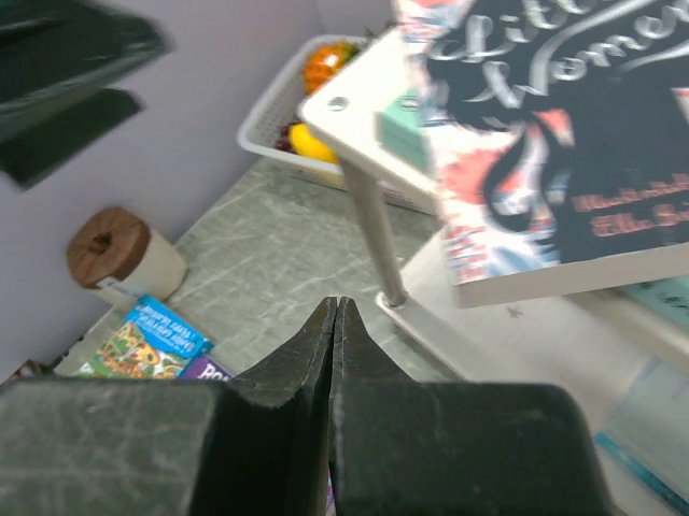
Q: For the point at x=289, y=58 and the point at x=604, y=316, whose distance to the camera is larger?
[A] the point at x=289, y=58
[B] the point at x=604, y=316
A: A
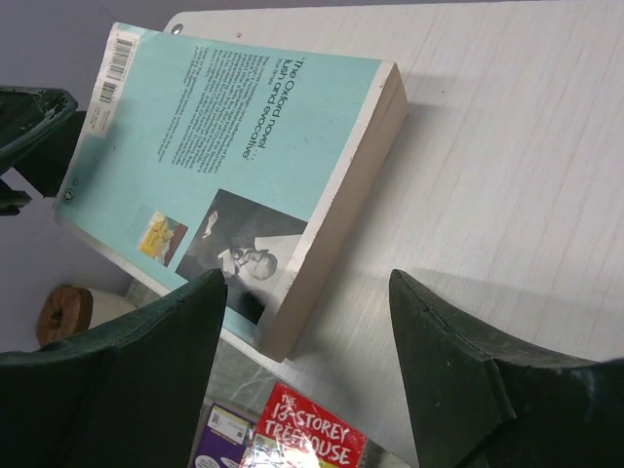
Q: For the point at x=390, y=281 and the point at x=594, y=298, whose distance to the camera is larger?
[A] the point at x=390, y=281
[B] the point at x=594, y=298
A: A
